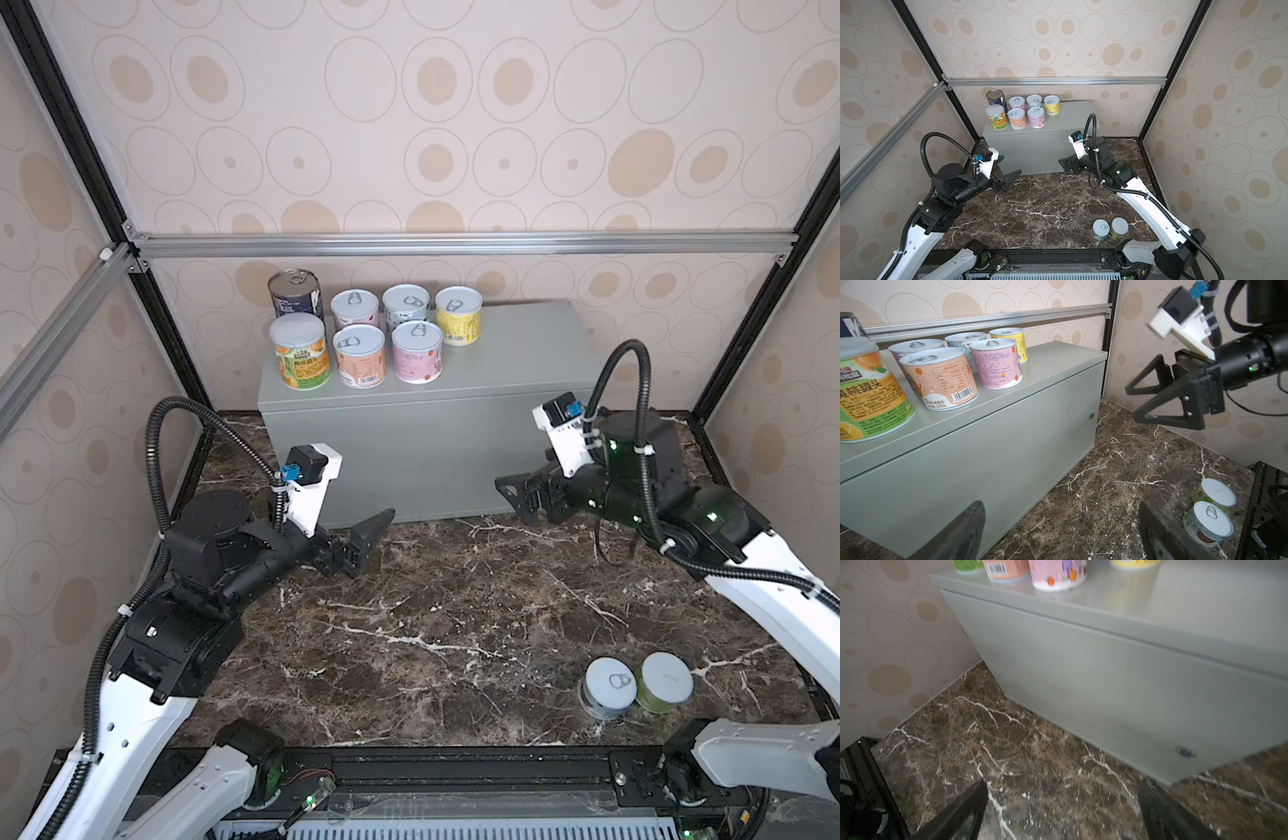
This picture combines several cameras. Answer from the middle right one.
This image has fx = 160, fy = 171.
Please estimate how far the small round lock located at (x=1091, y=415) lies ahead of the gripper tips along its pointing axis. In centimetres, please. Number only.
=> 39.8
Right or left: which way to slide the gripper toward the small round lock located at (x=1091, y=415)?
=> right
